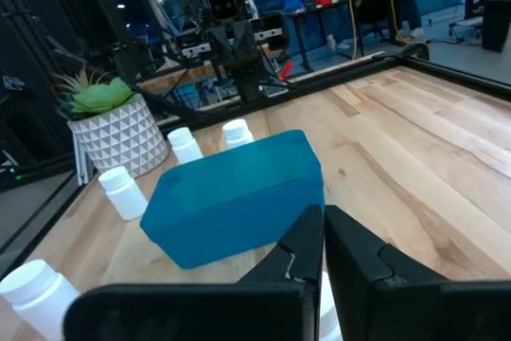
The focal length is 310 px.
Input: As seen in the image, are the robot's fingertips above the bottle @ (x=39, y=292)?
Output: yes
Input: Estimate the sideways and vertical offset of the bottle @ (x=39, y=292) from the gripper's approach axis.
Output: 235 millimeters to the left, then 136 millimeters down
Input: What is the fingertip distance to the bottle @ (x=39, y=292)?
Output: 294 millimeters
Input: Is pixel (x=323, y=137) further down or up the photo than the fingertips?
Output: up
